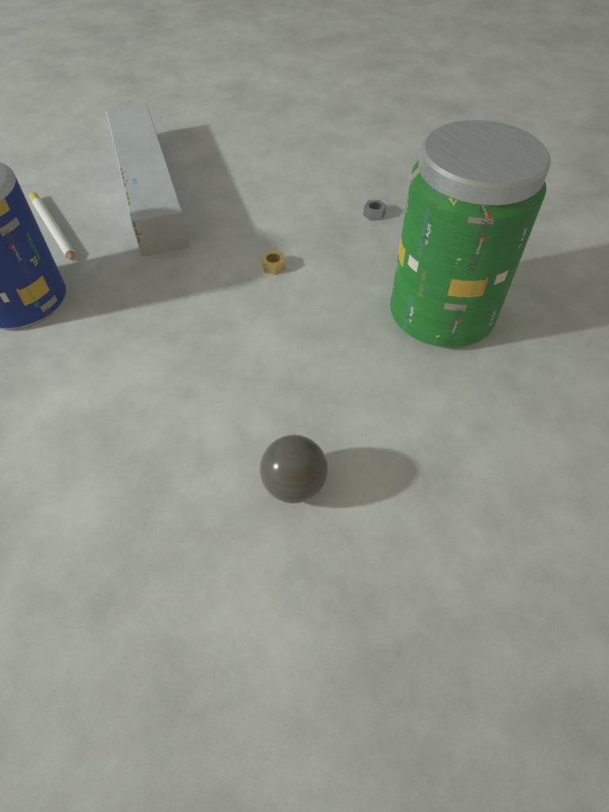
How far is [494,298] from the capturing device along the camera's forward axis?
0.39m

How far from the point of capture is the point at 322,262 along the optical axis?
0.49 m

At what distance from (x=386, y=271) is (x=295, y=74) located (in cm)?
41.1

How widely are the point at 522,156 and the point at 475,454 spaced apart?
0.19m

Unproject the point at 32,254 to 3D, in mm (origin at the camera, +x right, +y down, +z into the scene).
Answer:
(-205, -114, 412)

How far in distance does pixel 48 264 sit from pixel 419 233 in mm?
288

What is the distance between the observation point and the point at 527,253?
501 mm

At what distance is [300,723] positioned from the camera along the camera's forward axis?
278 mm

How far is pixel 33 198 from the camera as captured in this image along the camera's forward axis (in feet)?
1.78

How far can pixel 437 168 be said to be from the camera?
12.99 inches

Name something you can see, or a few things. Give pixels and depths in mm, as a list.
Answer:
- ball (293,469): 320 mm
- jar (465,229): 340 mm

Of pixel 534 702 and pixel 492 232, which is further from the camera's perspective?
pixel 492 232

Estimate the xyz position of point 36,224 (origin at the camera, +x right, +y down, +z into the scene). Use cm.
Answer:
(-20.4, -13.8, 41.5)

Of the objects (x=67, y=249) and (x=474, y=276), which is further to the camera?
(x=67, y=249)

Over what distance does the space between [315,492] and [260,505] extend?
4.1 centimetres

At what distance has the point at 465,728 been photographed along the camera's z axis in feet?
0.91

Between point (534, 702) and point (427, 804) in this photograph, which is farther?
point (534, 702)

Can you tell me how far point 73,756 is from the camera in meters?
0.27
